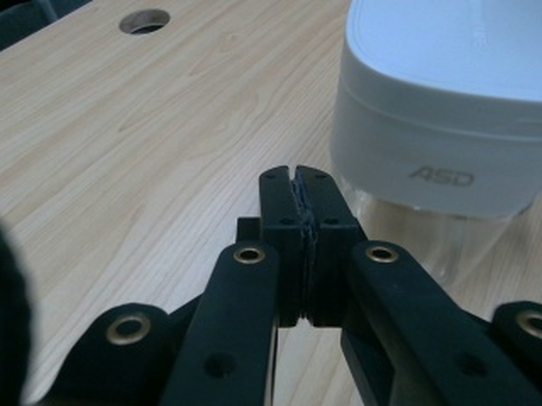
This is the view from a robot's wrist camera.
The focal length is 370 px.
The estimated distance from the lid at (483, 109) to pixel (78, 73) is 31.7 centimetres.
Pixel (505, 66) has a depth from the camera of 9.5 centimetres.
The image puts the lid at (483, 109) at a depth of 9.1 centimetres.
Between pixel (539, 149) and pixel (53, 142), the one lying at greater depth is pixel (53, 142).
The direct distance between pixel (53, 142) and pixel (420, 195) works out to 25.1 centimetres.
